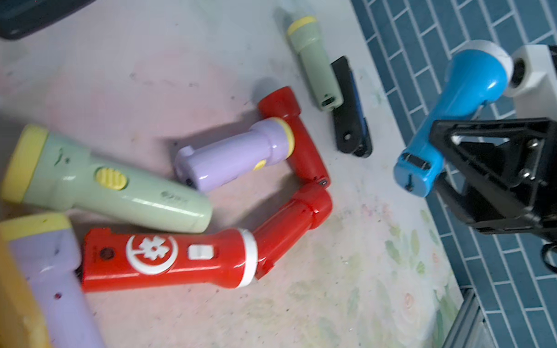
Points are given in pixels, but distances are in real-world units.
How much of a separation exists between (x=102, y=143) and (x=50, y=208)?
0.07 m

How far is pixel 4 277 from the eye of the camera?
153 mm

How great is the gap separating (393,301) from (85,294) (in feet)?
1.24

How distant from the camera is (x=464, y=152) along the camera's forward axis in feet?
0.62

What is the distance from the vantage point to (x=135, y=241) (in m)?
0.23

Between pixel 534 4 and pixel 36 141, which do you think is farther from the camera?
pixel 534 4

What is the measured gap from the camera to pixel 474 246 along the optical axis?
24.15 inches

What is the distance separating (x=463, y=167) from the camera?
0.19 meters

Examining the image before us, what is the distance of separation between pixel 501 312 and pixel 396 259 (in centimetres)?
35.6

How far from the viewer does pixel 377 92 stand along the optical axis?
2.024 ft

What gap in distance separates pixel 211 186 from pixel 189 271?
72 mm

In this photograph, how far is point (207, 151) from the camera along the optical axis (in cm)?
28.5

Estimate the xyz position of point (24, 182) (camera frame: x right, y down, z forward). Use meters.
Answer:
(-0.138, 0.006, 0.200)

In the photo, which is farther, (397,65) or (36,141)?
(397,65)

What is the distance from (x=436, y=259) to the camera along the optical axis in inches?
22.36

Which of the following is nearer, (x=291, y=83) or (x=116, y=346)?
(x=116, y=346)

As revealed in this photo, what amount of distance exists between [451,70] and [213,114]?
9.07 inches

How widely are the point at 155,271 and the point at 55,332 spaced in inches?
2.26

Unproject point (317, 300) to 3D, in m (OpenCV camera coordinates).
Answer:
(0.047, 0.138, 0.345)

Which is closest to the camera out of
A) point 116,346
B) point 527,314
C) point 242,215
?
point 116,346

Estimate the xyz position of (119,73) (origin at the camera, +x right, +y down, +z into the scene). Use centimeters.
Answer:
(-12.9, -7.8, 29.4)

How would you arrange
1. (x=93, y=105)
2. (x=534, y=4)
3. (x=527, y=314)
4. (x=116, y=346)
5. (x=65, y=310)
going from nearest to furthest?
(x=65, y=310), (x=116, y=346), (x=93, y=105), (x=534, y=4), (x=527, y=314)

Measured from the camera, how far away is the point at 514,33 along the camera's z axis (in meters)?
0.50
